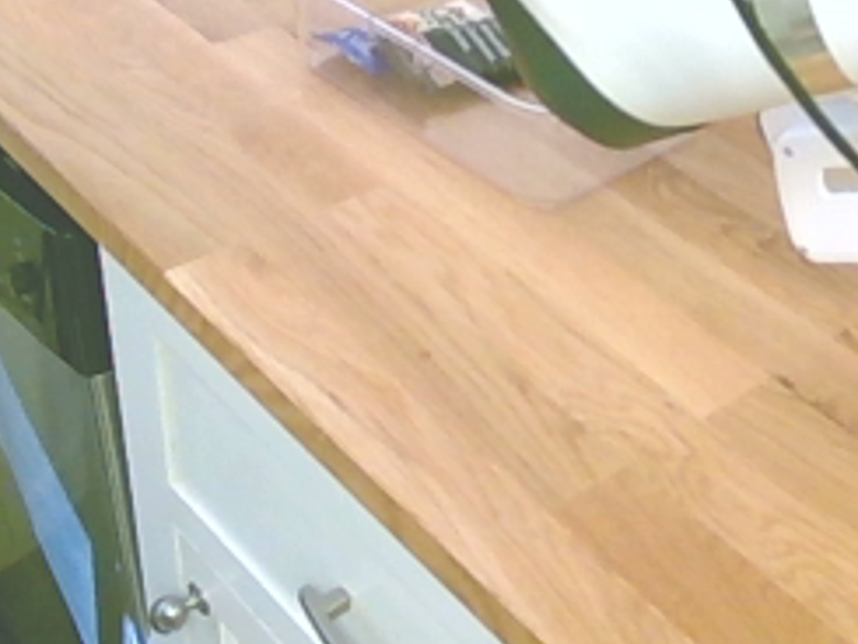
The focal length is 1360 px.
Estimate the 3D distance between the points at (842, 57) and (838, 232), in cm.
20.2
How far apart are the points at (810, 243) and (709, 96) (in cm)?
19.4
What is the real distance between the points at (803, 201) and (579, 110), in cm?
18.2
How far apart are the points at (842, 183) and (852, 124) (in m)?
0.035
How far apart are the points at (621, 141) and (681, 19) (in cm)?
7.0
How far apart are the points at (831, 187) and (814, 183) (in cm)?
0.8
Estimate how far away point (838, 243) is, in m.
0.648
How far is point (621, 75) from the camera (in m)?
0.485
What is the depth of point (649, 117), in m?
0.501
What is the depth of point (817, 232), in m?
0.652
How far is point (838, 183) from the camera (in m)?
0.631
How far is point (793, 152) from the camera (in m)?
0.632
